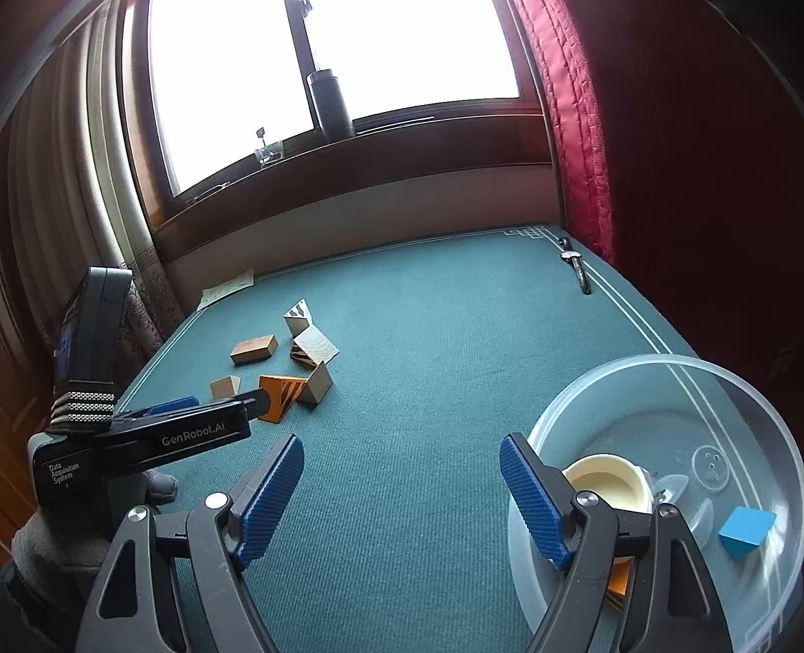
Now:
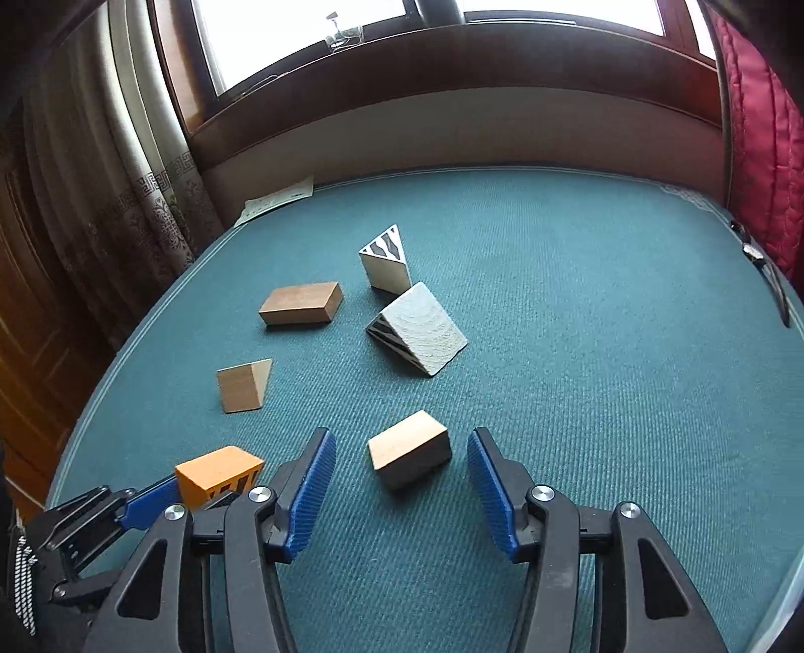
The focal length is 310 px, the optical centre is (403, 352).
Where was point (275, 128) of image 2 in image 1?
[222, 229]
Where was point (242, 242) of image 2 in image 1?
[206, 321]
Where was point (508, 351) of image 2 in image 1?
[359, 351]
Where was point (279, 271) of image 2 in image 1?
[237, 336]
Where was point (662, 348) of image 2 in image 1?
[452, 331]
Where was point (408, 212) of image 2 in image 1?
[316, 290]
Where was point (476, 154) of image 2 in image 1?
[368, 239]
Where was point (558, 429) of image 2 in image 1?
[379, 376]
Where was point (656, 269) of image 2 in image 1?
[465, 291]
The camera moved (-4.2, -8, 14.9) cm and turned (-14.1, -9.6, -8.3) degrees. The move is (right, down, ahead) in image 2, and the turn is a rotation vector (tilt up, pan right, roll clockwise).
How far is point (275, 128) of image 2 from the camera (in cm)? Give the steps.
Match in image 1: (222, 229)
Lens distortion: too large to triangulate
Depth ≈ 43.0 cm
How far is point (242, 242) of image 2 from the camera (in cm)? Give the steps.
Match in image 1: (206, 321)
Lens distortion: too large to triangulate
Depth ≈ 37.0 cm
